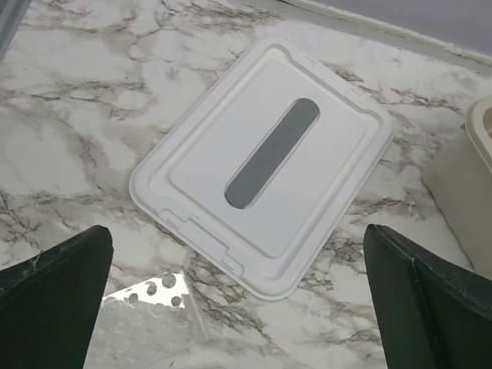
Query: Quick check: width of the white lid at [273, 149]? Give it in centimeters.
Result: 21.2cm
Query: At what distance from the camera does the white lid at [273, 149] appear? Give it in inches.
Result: 20.0in
